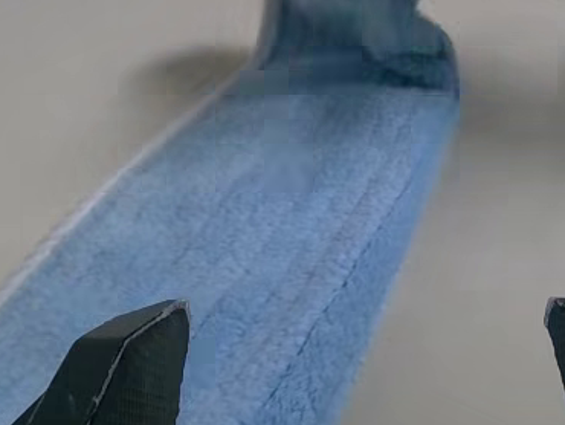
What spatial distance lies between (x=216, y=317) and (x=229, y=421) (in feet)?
0.123

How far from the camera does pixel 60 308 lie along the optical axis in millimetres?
184

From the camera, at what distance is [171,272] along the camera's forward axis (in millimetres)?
194

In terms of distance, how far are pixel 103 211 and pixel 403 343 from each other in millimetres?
119

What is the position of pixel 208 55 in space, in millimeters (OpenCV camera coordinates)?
(-40, -84, 337)

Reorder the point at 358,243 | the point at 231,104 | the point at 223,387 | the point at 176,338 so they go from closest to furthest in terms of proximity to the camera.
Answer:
1. the point at 176,338
2. the point at 223,387
3. the point at 358,243
4. the point at 231,104

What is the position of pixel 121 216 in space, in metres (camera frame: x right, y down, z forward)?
(-0.058, 0.002, 0.220)

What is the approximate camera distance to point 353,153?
24.6cm

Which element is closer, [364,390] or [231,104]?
[364,390]

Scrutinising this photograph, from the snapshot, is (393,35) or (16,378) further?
(393,35)

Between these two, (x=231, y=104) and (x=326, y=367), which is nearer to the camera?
(x=326, y=367)

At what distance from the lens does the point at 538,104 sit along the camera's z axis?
28.6 centimetres

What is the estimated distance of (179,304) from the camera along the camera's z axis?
99mm

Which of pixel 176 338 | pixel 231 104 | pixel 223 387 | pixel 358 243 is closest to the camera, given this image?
pixel 176 338

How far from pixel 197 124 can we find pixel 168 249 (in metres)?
0.086

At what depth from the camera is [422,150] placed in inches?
9.82

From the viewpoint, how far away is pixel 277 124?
0.267m

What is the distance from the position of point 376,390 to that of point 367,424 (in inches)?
0.44

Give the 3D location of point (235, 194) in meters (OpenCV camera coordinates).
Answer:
(-0.017, -0.006, 0.227)

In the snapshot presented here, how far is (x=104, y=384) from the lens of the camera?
68 mm

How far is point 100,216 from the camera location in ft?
0.724

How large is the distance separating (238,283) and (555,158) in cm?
14.9
